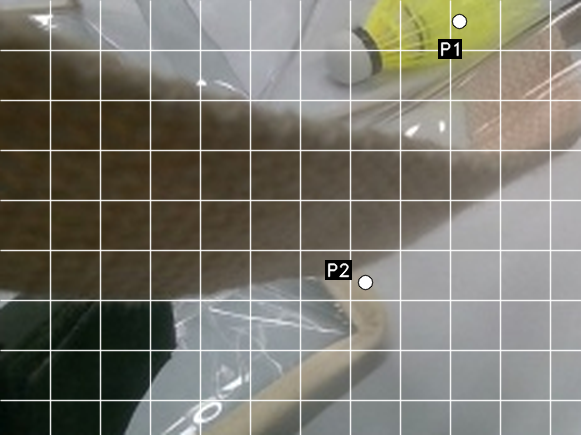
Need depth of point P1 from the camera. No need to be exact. Roughly 26 centimeters
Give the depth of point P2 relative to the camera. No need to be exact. Roughly 19 centimeters
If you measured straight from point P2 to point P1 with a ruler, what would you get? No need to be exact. Roughly 15 centimeters
